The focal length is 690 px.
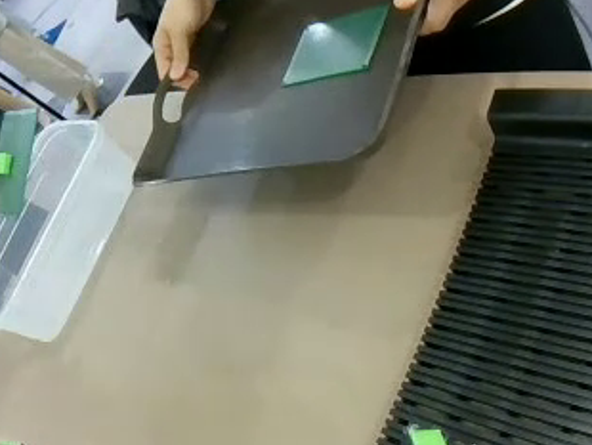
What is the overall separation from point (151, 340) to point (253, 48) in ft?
1.19

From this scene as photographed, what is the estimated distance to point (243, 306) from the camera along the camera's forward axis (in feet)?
2.36

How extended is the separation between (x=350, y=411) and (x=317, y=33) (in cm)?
38.3

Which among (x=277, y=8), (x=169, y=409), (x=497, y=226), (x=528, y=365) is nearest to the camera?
(x=528, y=365)

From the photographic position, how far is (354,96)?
2.021ft

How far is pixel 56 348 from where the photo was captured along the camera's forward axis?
91.0 cm

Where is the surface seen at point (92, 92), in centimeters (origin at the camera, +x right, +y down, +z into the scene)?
(-109.6, -71.9, 360.6)

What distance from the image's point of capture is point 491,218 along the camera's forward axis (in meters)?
0.55

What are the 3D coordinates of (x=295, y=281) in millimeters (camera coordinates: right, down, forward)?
(0, 59, 688)

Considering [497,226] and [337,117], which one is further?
[337,117]

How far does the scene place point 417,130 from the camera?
68.1cm

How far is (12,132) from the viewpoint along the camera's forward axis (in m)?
0.77

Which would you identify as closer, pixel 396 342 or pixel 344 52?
pixel 396 342

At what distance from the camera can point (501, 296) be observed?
1.678 ft

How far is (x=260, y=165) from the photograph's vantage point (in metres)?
0.66

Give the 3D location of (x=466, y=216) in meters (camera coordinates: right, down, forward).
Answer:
(0.150, -0.006, 0.593)

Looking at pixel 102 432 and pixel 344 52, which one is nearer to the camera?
pixel 344 52

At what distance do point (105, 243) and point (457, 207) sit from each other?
1.772ft

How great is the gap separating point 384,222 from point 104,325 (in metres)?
0.42

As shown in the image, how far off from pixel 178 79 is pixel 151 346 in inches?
12.74

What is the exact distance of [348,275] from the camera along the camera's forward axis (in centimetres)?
64.7

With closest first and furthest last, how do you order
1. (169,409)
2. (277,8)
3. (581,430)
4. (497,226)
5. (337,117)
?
(581,430) < (497,226) < (337,117) < (169,409) < (277,8)

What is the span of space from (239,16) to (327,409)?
1.668ft
